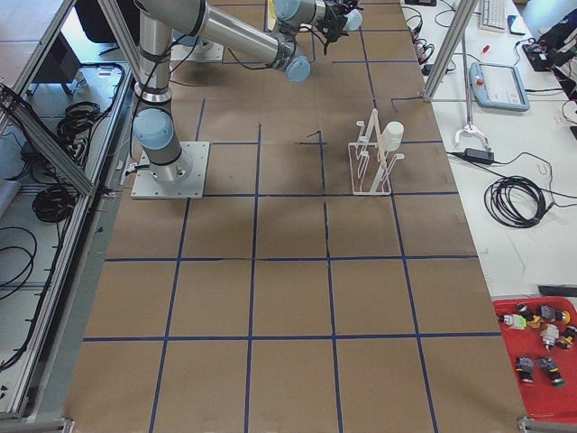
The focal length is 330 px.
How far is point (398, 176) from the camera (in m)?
1.216
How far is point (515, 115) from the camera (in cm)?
145.8
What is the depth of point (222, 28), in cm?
82.4
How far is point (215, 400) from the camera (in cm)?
87.4
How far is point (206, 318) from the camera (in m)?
0.976
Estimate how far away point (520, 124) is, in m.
1.435
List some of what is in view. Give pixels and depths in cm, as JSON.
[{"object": "white ikea cup", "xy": [392, 135], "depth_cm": 112.0}, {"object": "black power adapter", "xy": [475, 155], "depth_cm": 133.4}, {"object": "red parts bin", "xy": [542, 400], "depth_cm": 92.1}, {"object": "white keyboard", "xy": [495, 19], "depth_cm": 176.6}, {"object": "coiled black cable", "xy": [516, 201], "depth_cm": 124.2}, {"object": "aluminium frame post", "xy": [462, 19], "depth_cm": 110.2}]
